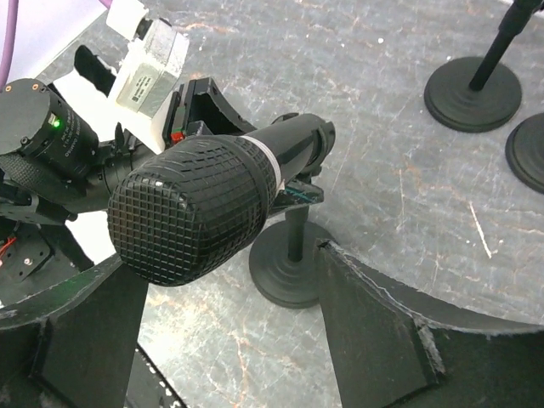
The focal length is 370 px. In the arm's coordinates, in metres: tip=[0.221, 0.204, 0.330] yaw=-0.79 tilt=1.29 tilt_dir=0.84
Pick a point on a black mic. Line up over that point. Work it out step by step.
Black mic: pixel (190, 203)
Spot straight below the gripper: (231, 246)
Offset right in the image ≈ 0.001 m
Offset up in the image ≈ -0.004 m
Image right, in the arm's axes = (cos(yaw), sin(yaw)) = (cos(-0.79), sin(-0.79)) = (0.704, -0.710)
Image up, in the arm's axes = (-sin(yaw), cos(yaw)) = (0.710, 0.704)
Move = offset right × image right + offset up × image up = 0.001 × (0.704, -0.710) + (-0.004) × (0.710, 0.704) = (-0.002, -0.004) m
Target = tip + move = (0.221, 0.204) + (-0.002, -0.004) = (0.219, 0.200) m
Length of the move = √((-0.002)² + (-0.004)²) = 0.004 m
Lined up before moving (within 0.02 m)? 0.004 < 0.02, so yes
